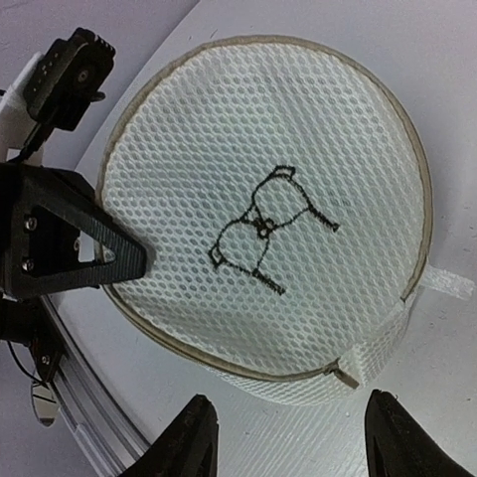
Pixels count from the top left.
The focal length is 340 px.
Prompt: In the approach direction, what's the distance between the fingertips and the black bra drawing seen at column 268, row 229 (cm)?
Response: 8.2 centimetres

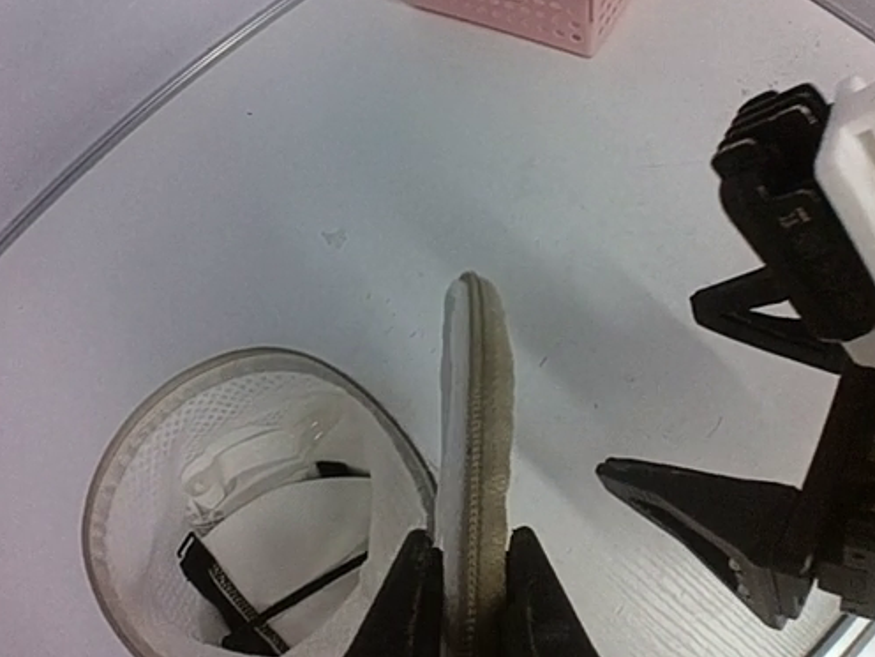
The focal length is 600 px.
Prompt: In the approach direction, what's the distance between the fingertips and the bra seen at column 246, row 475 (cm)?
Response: 14.5 centimetres

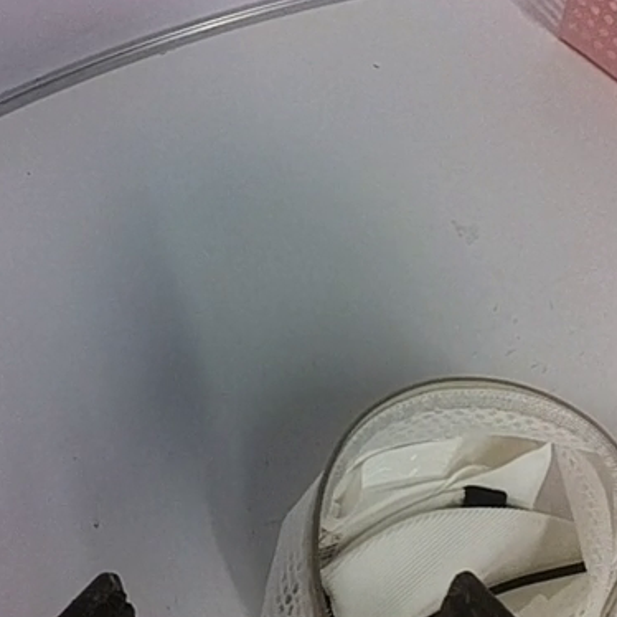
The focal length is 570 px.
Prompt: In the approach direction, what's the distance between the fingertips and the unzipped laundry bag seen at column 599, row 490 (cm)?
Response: 8.8 centimetres

